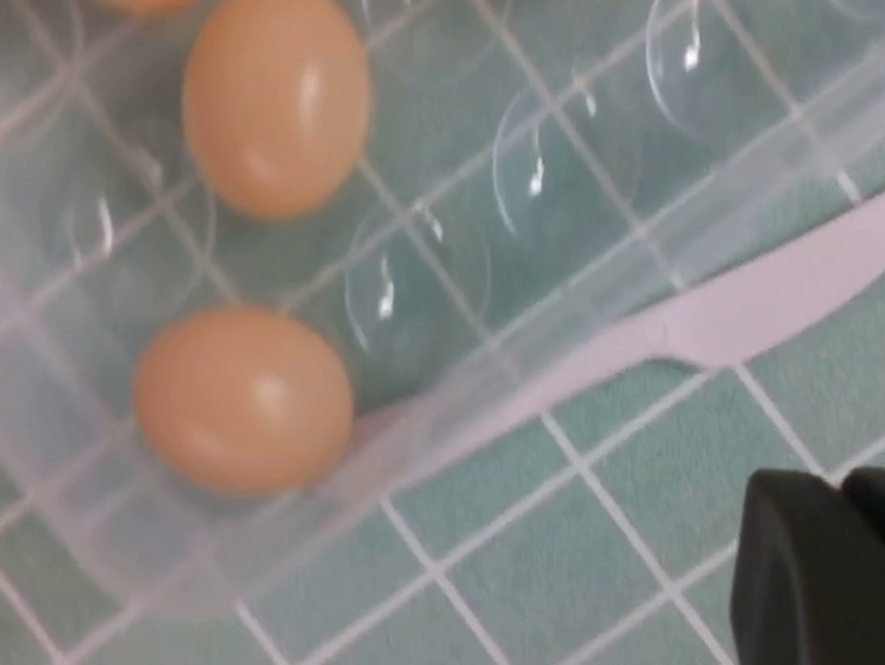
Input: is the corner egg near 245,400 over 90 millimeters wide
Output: nope
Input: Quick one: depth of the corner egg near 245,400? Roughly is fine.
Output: The range from the camera to the corner egg near 245,400 is 24 centimeters.
